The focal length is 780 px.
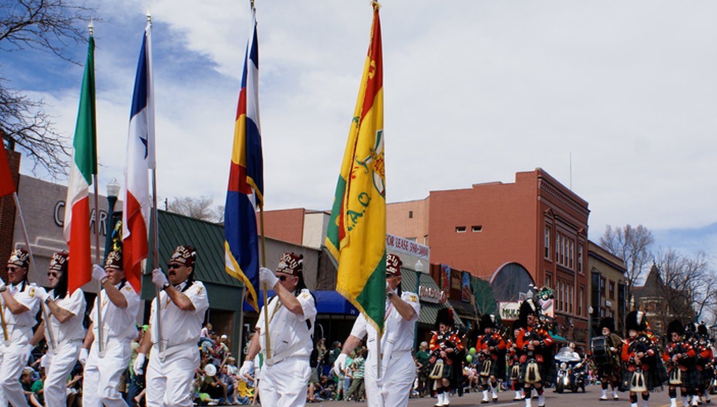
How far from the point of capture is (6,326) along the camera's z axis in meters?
9.55

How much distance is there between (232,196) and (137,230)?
1.64m

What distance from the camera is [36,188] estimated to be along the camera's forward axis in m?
23.4

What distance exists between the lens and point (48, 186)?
77.5ft

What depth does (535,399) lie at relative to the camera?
22831 millimetres

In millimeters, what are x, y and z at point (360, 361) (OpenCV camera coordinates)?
(62, 4819, 23609)

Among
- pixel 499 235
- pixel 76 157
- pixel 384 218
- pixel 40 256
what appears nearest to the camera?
pixel 384 218

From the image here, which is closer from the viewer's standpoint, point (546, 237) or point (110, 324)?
point (110, 324)

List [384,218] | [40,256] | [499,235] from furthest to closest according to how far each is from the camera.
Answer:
[499,235] > [40,256] > [384,218]

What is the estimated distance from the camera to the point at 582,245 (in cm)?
6754

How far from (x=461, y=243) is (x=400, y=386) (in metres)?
52.2

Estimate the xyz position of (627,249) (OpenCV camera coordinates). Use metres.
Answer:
(27.07, 4.59, 77.18)

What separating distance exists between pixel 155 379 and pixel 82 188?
2.81 m

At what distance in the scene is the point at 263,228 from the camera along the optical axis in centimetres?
694

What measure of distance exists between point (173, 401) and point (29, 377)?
32.2ft

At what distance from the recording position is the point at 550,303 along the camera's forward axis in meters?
36.4

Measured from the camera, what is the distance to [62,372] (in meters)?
9.01

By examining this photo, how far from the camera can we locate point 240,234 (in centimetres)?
749

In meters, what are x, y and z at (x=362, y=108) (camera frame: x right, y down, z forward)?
(0.04, -0.95, 7.82)

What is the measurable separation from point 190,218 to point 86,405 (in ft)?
67.0

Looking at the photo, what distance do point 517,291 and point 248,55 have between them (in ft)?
157

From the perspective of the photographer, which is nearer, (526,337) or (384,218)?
(384,218)

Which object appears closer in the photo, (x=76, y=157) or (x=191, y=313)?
(x=191, y=313)
